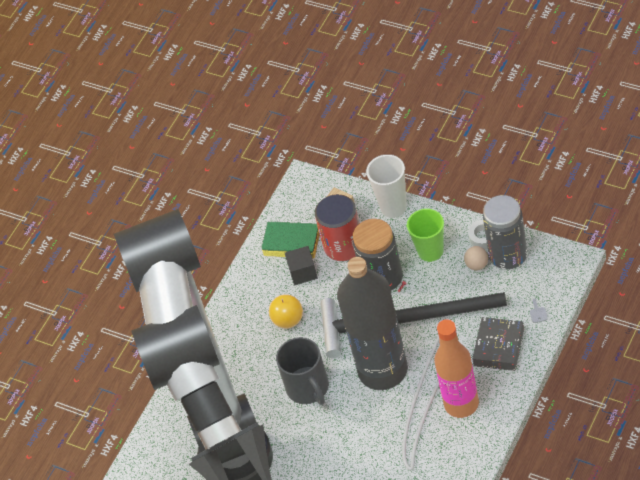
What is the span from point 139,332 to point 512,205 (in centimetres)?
82.8

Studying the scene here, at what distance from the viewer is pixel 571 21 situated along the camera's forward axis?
5.21 metres

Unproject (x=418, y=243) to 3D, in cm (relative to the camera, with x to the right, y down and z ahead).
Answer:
(17.3, 0.6, 363.3)

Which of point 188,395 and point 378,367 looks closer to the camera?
point 188,395

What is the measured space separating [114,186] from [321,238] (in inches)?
60.54

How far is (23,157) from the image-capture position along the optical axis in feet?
17.18

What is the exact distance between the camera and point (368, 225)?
3585 millimetres

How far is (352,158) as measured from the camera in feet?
16.62

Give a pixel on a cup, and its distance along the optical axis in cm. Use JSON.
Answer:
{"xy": [388, 184], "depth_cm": 365.9}

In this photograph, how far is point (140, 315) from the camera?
488.6 centimetres

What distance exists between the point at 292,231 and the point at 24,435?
1264mm

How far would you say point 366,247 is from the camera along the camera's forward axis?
3.56 metres

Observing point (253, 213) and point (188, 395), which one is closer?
point (188, 395)

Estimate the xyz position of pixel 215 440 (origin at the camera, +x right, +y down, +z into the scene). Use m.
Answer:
(-0.152, 0.291, 3.000)

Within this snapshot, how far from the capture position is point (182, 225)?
3049 millimetres

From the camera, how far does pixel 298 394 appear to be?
3.52 m

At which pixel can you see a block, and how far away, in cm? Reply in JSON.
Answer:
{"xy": [301, 265], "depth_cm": 366.7}

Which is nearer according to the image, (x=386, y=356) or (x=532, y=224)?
(x=386, y=356)

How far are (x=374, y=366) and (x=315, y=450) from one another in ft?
0.57
